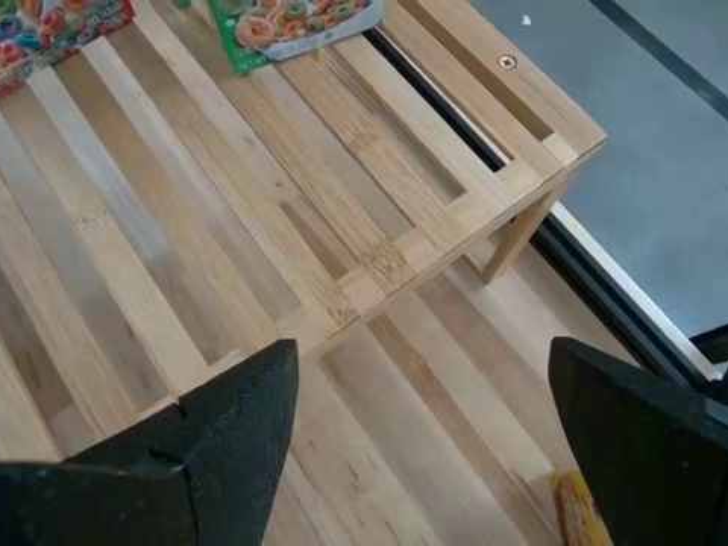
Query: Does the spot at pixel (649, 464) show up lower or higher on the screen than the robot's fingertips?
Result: lower
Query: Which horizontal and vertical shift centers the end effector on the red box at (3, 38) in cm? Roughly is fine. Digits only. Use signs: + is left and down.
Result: (+16, -8)
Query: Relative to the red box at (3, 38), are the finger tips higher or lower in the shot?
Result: lower
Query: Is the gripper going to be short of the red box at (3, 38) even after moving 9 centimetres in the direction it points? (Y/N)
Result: Y
